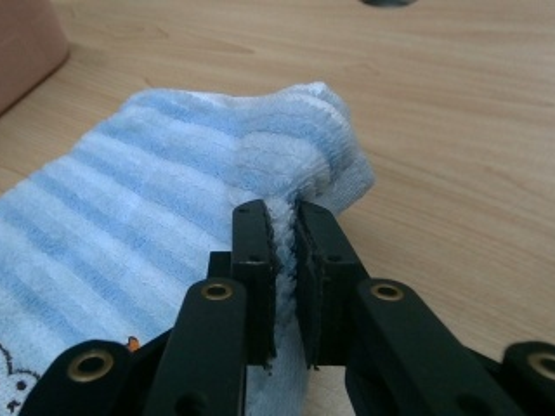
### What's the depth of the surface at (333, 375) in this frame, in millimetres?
Around 131 mm

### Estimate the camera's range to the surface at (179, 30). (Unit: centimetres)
Around 27.7 cm

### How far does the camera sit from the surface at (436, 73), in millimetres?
Around 230 mm

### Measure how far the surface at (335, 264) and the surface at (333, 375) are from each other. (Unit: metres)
Around 0.073 m

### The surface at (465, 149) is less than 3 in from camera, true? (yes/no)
No

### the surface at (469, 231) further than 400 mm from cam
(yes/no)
No

